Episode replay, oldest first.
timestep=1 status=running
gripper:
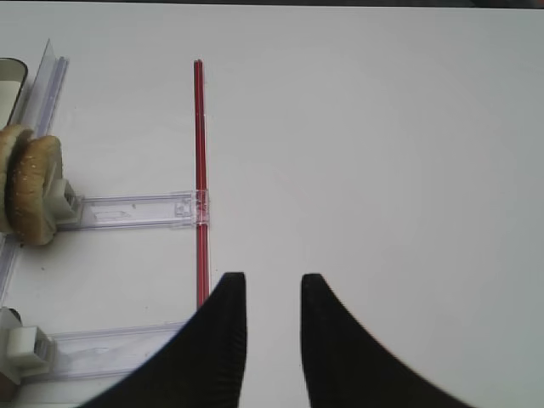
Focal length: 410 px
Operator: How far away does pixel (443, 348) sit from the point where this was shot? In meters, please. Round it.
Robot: It's about 0.08 m away.
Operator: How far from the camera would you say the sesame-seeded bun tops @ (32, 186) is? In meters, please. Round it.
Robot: Roughly 0.31 m.
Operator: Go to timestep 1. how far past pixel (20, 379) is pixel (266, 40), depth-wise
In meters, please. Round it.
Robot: Roughly 0.29 m.
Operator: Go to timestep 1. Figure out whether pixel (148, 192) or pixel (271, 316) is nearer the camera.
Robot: Pixel (271, 316) is nearer the lens.
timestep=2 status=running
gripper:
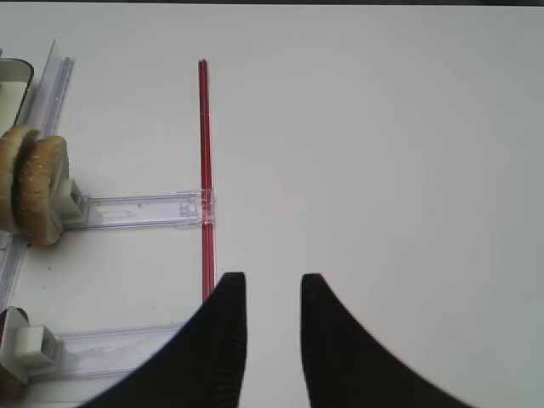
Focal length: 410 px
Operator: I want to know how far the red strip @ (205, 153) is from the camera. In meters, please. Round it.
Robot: 0.45 m or so.
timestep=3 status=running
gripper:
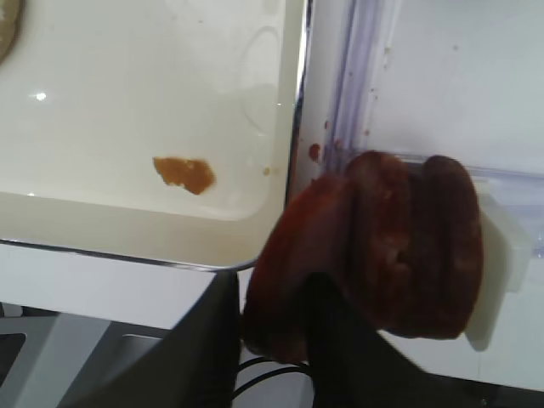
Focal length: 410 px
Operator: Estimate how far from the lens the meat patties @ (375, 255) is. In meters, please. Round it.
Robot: Maybe 0.12 m.
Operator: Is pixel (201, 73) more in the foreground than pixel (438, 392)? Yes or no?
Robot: no
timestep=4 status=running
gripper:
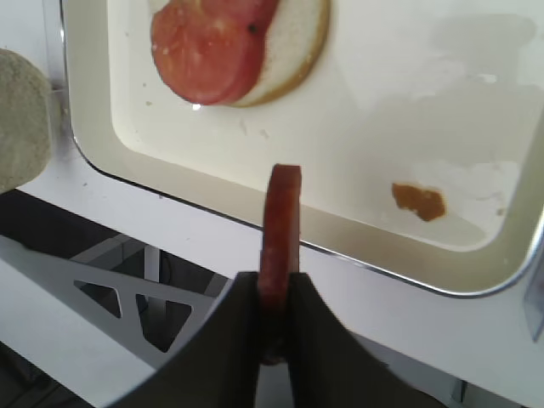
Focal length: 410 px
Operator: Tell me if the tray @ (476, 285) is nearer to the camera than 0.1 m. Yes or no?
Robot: no
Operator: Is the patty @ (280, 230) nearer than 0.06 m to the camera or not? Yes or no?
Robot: no
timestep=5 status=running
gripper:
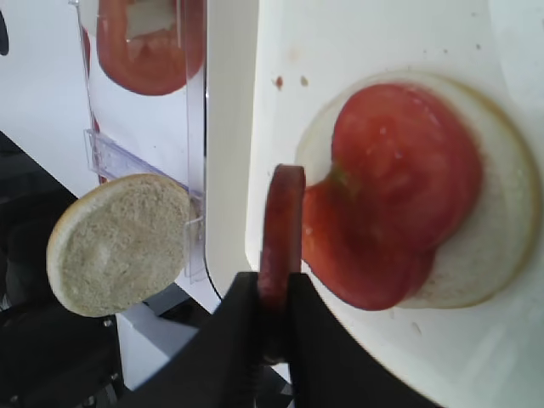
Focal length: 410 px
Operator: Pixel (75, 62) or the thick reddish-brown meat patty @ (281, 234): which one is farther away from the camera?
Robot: The farther one is pixel (75, 62).
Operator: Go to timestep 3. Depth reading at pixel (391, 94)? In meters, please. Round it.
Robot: I'd estimate 0.15 m.
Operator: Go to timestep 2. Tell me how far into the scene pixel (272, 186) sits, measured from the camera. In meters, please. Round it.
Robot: About 0.43 m.
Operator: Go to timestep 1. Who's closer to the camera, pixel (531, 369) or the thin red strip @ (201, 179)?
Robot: Pixel (531, 369), by the look of it.
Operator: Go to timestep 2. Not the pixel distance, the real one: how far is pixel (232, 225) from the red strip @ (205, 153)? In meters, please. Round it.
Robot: The distance is about 0.10 m.
